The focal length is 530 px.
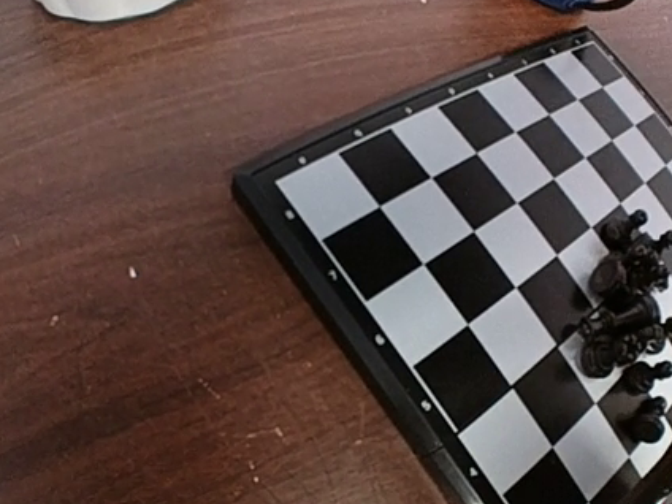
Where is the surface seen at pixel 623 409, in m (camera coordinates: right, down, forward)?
(0.135, 0.070, 0.216)

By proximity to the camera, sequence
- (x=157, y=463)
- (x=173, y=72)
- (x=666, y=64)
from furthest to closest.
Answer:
(x=666, y=64)
(x=173, y=72)
(x=157, y=463)

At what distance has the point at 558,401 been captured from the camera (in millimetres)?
211

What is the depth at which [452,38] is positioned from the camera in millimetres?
314

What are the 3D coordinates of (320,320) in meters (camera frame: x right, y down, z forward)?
(-0.006, 0.028, 0.220)

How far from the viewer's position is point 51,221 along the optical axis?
0.713 feet

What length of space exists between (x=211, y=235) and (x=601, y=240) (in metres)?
0.191

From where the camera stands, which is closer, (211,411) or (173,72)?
(211,411)

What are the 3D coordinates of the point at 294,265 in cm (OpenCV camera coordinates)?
(-1.7, 0.5, 21.5)

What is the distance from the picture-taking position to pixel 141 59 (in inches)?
10.34

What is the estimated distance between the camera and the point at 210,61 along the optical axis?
0.883 ft

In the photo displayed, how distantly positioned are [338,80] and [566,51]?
0.511ft

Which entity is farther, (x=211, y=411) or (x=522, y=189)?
(x=522, y=189)

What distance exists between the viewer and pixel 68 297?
20.5 centimetres

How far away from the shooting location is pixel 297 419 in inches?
8.04

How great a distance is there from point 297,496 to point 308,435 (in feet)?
0.083

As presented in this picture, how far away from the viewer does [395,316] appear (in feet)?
0.698

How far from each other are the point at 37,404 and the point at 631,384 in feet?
0.864

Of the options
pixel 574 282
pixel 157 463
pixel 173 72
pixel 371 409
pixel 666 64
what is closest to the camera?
pixel 157 463

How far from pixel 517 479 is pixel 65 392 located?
18.7 cm

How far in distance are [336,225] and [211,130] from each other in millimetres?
82

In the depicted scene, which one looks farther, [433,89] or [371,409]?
[433,89]

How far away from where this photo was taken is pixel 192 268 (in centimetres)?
22.1
